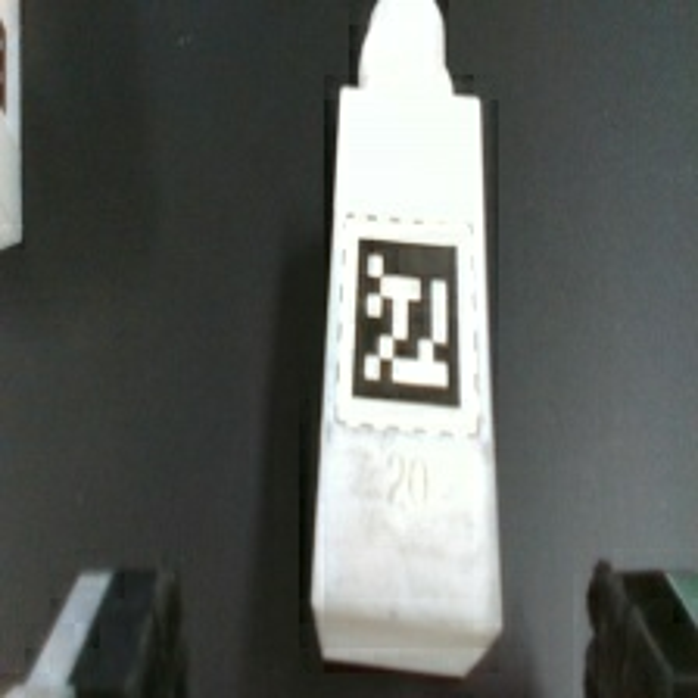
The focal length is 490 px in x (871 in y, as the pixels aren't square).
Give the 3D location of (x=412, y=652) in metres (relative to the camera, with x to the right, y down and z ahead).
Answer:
(0.010, 0.030, 0.086)

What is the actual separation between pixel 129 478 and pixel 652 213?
14.1 centimetres

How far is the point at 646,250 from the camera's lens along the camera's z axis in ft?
0.435

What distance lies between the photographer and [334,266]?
9.7 centimetres

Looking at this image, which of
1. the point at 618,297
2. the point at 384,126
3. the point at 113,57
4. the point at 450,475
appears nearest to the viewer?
the point at 450,475

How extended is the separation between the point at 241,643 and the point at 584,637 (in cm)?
7.4

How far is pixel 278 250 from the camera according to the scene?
0.132 meters

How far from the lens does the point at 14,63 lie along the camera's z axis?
143 millimetres

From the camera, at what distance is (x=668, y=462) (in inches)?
4.61

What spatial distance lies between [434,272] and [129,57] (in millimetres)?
108

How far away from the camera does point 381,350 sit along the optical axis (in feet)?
0.300

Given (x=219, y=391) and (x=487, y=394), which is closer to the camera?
(x=487, y=394)

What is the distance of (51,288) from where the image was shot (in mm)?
129

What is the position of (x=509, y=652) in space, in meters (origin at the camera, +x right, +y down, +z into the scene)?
(0.033, 0.037, 0.106)

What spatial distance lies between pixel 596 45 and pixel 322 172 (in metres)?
0.088

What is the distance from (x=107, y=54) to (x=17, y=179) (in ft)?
0.110

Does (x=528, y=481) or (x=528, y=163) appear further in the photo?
(x=528, y=163)

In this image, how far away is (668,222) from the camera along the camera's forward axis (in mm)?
135

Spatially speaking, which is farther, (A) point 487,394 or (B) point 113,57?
(B) point 113,57

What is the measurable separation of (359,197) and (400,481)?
0.035 meters

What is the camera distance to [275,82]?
147 mm

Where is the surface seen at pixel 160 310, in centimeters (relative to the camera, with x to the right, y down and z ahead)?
(-5.0, -0.5, 12.7)

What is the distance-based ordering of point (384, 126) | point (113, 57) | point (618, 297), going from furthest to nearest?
point (113, 57) → point (618, 297) → point (384, 126)
